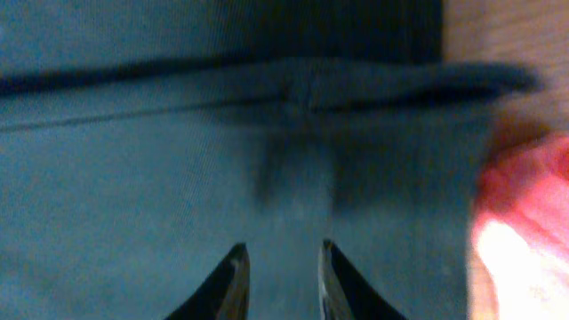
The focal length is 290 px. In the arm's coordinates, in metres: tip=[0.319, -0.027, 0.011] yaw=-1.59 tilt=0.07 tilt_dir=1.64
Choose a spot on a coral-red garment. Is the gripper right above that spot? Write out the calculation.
Coral-red garment: pixel (520, 172)
Spot straight below the gripper: (285, 221)
Gap right in the image ≈ 0.070 m
Gap up in the image ≈ 0.033 m
Image right, in the arm's axes = (cos(yaw), sin(yaw)) = (cos(-1.59), sin(-1.59)) = (-0.019, -1.000)
Image up, in the arm's axes = (-sin(yaw), cos(yaw)) = (1.000, -0.019)
Move = gap right * image right + gap up * image up = 0.070 * (-0.019, -1.000) + 0.033 * (1.000, -0.019) = (0.032, -0.071) m
Target = tip + move = (0.319, -0.027) + (0.032, -0.071) = (0.351, -0.098) m
Length of the move = sqrt(0.032^2 + (-0.071)^2) = 0.078 m
Lined up (within 0.02 m)? 0.078 >= 0.02, so no
